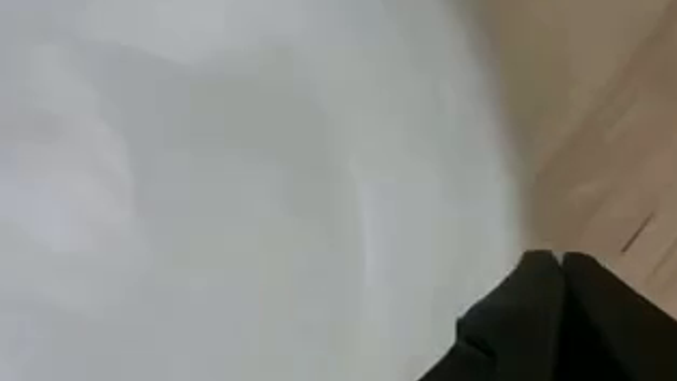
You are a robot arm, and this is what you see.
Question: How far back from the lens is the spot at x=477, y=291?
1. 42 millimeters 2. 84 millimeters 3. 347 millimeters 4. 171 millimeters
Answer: 4. 171 millimeters

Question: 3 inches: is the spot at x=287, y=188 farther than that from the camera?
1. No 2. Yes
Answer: 2. Yes

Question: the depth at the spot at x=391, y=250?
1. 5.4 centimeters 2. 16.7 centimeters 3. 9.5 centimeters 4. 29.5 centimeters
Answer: 2. 16.7 centimeters

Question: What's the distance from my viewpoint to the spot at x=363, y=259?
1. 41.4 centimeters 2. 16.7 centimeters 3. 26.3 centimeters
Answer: 2. 16.7 centimeters

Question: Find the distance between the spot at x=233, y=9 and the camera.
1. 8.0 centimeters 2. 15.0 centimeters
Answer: 2. 15.0 centimeters

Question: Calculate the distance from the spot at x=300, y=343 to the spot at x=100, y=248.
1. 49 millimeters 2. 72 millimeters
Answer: 1. 49 millimeters

